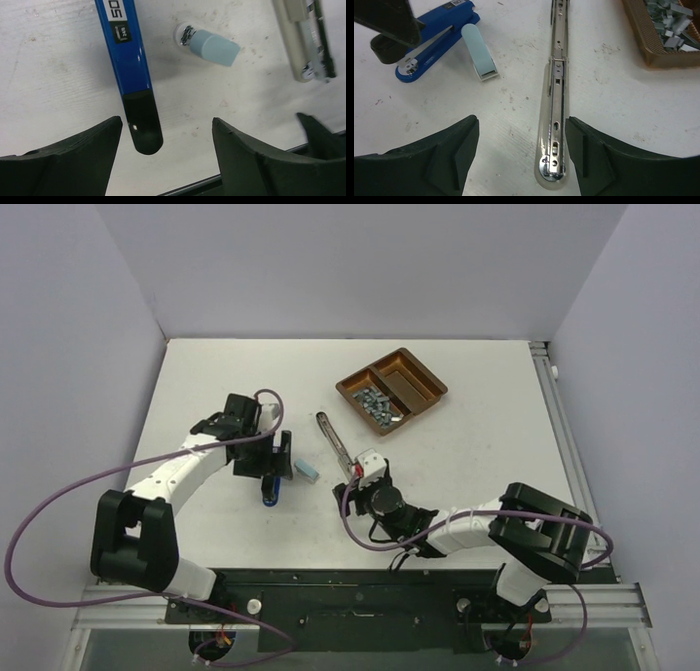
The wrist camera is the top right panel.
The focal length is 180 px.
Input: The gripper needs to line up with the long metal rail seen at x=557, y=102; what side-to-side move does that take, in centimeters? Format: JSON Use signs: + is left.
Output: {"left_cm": -3.8}
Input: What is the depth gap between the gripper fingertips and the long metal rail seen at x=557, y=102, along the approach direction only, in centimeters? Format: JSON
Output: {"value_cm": 4.1}
